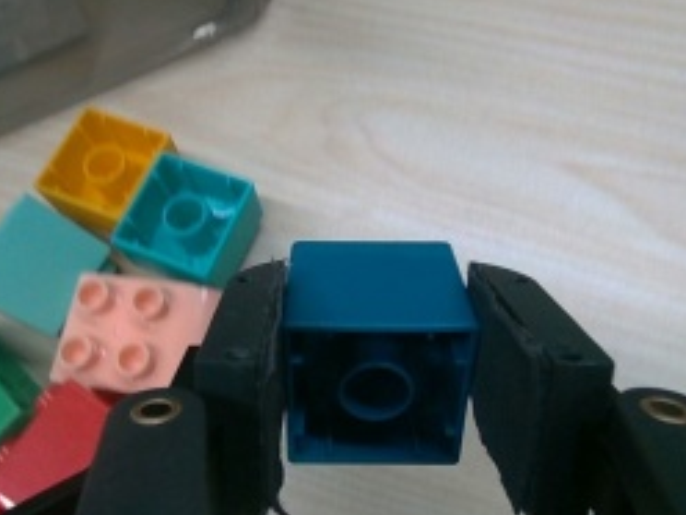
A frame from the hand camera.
Q1. Relative to the camera, is the pink block located at <131, 330> farther off than the dark blue block located at <377, 353>?
A1. yes

Q2. Which object lies further away from the lens, point <81, 45> or point <6, 297>?
A2. Point <81, 45> is the farther one.

Q3. Guess how far point <23, 319> is from the lens. I need it in inches. Roughly is fine.
A3. I'd estimate 6 inches.

Q4. Camera-to-point <325, 402> range? I need it in inches. Roughly is fine.
A4. Around 4 inches.

Q5. depth from camera for point <117, 181>
I need it in inches. Roughly is fine.
A5. About 7 inches.

Q6. Give me the depth of point <601, 497>. I need it in inches. Roughly is fine.
A6. Approximately 3 inches.

Q7. dist the pink block located at <131, 330> to the dark blue block located at <377, 353>? I need it in inches. Roughly is fine.
A7. I'd say 3 inches.

